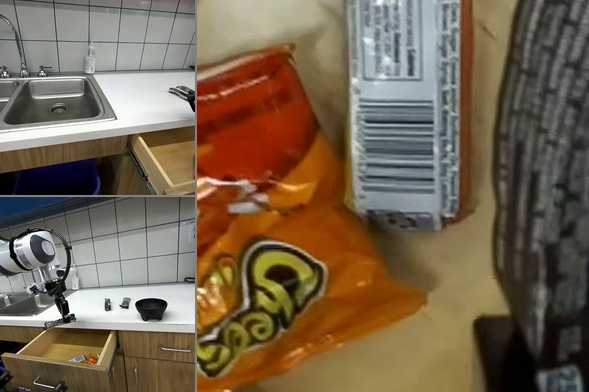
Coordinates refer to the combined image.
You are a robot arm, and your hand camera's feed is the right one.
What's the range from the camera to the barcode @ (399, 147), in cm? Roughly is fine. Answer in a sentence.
From the lens, the barcode @ (399, 147) is about 32 centimetres away.

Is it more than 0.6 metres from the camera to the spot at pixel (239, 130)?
No.

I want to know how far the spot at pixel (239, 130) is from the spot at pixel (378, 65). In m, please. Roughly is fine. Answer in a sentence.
The vector from the spot at pixel (239, 130) to the spot at pixel (378, 65) has a length of 0.05 metres.

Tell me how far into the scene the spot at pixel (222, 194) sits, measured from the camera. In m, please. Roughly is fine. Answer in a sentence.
The distance between the lens and the spot at pixel (222, 194) is 0.32 metres.

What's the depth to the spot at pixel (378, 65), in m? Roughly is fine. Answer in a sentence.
Seen from the camera, the spot at pixel (378, 65) lies at a depth of 0.31 metres.

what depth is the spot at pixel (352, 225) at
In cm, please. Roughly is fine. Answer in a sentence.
The distance between the lens and the spot at pixel (352, 225) is 34 centimetres.

